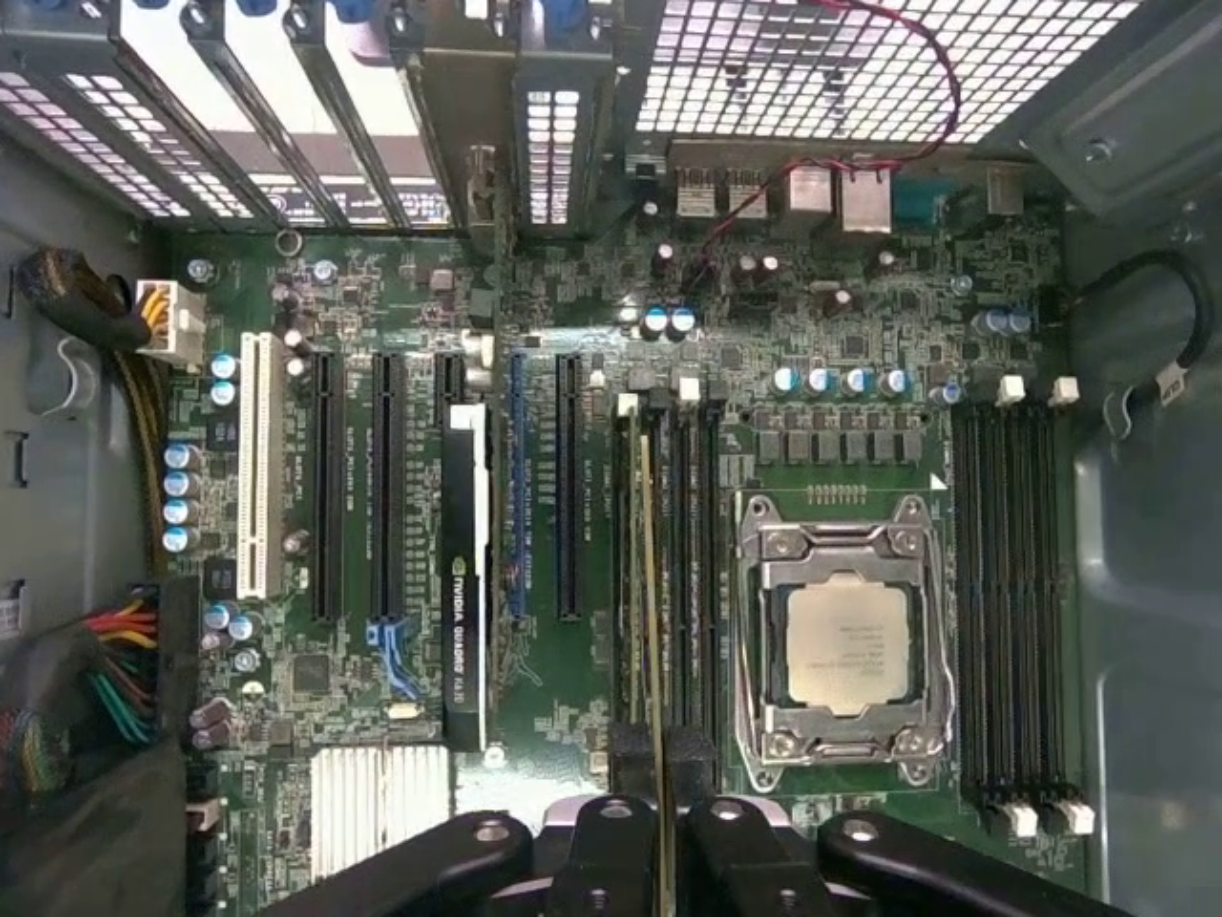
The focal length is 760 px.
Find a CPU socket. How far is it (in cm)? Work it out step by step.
Position in the image: (842, 673)
Edge pixels: (837, 523), (846, 763)
Size in the image = √((846 - 837)² + (763 - 523)²) = 240 px
Physical size ≈ 8.3 cm
Depth = focal length × physical size / size in the image = 760 × 8.3 / 240 = 26.3 cm
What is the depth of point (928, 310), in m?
0.277
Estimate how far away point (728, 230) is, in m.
0.268
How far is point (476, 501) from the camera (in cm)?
19.2
